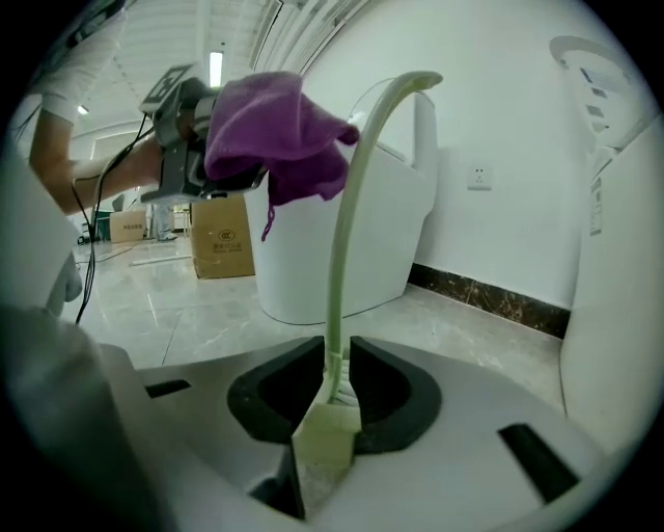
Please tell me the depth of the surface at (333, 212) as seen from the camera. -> Roughly 28.3 cm.
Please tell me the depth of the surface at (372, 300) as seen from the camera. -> Roughly 44.5 cm.
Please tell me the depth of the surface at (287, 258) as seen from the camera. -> Roughly 29.1 cm.
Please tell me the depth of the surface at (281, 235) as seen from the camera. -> Roughly 27.6 cm.
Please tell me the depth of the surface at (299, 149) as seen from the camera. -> Roughly 10.2 cm.
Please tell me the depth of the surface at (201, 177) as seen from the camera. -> Roughly 12.1 cm.
